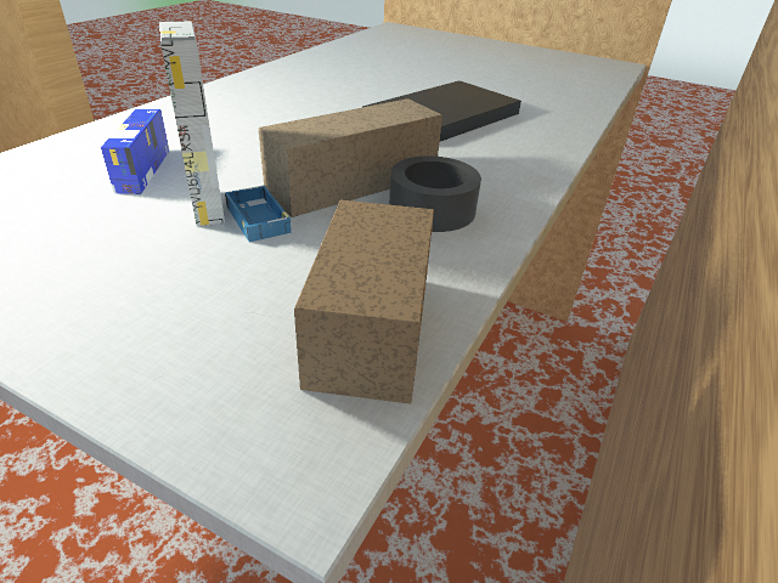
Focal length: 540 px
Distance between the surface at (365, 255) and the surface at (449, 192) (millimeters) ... 217
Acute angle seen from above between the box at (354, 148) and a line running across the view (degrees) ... 36
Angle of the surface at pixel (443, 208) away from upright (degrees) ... 0
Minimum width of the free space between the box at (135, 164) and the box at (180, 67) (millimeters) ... 63
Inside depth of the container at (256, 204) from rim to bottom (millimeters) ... 16
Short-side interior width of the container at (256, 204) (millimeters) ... 43
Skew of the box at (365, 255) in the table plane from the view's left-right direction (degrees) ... 83
